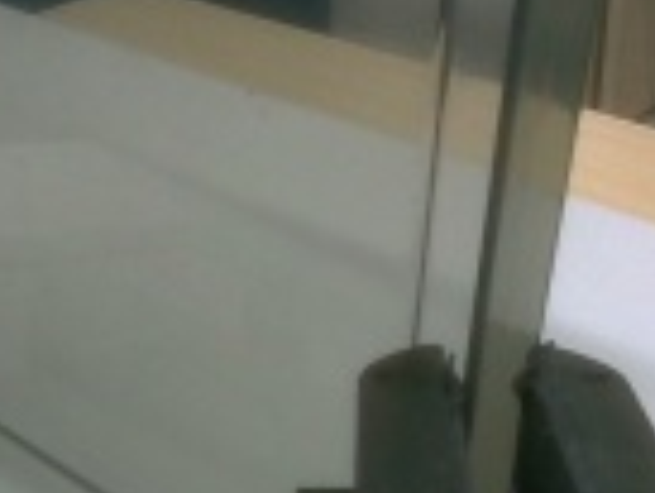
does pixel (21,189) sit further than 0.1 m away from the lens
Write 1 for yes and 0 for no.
1
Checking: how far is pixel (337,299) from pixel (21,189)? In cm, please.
7.0 cm
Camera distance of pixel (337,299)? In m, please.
0.144 m
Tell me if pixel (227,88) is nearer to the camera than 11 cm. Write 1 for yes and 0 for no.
0
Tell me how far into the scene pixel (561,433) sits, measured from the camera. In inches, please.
3.4 in
